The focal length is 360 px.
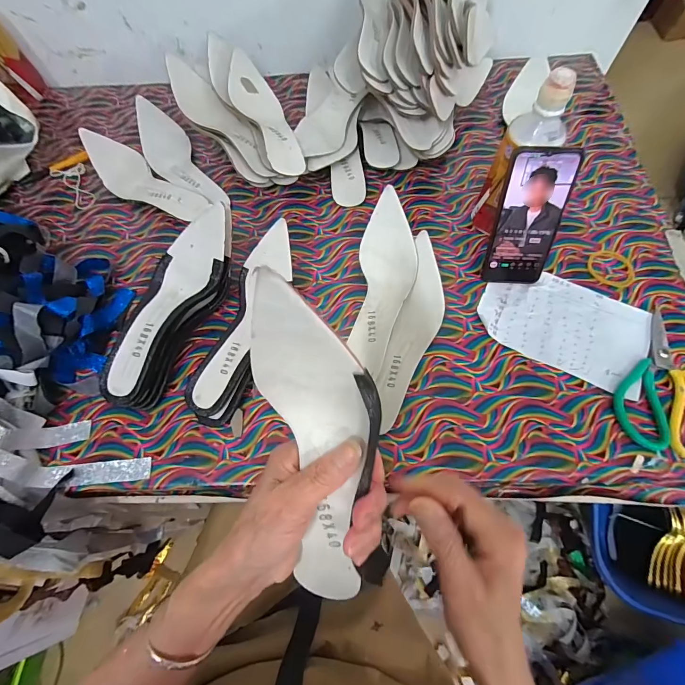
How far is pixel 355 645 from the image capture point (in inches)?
16.02

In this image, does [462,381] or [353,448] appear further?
[462,381]

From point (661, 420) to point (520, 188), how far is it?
311mm

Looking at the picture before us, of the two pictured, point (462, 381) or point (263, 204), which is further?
point (263, 204)

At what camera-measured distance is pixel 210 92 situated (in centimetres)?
59.1

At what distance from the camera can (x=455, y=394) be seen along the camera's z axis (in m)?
0.435

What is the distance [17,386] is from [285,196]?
44.3cm

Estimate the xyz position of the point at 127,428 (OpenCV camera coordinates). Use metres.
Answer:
(-0.262, 0.105, 0.435)

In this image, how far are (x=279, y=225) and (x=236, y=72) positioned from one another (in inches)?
12.19

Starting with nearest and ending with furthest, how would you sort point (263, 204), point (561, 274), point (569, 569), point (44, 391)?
point (44, 391), point (561, 274), point (263, 204), point (569, 569)

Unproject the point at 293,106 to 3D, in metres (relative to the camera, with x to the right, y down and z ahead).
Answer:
(-0.092, -0.444, 0.674)

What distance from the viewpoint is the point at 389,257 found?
1.524ft

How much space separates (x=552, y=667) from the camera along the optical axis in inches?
33.60

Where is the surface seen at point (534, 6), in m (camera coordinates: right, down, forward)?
(0.348, -0.607, 0.647)

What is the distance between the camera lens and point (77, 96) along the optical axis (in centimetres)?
73.4

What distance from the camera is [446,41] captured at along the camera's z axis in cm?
44.0

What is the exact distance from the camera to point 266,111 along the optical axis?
57.1 cm

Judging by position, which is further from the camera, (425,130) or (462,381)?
(425,130)

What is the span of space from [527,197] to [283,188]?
0.368 meters

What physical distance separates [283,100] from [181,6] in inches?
9.49

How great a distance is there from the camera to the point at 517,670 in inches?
9.06

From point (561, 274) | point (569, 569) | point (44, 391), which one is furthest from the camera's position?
point (569, 569)

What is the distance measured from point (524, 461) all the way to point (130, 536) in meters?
0.716
